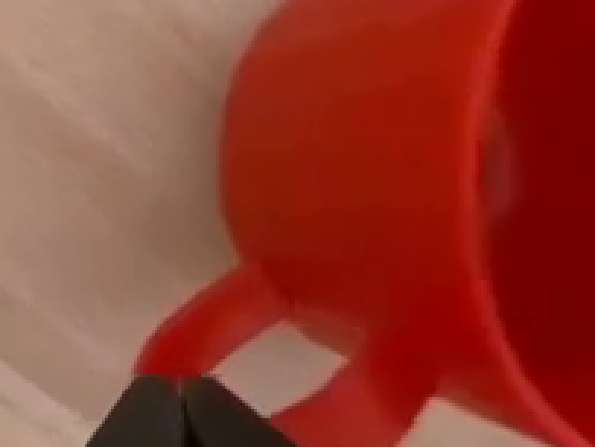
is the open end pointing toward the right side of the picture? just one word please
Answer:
yes
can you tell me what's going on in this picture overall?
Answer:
it's a blurry close-up of a red mug against a pale, light brown surface. the dark tip of what looks like a gripper pokes in at the bottom, close to the mug's handle.
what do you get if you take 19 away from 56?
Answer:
taking 19 away from 56 leaves 37.
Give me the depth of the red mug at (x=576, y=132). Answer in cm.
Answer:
about 19.2 cm
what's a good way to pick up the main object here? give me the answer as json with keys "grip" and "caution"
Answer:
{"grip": "close the jaws gently around the handle", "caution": "don't squeeze too hard, and lift slowly so it doesn't swing or slip"}
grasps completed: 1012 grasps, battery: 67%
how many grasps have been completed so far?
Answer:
1012 grasps
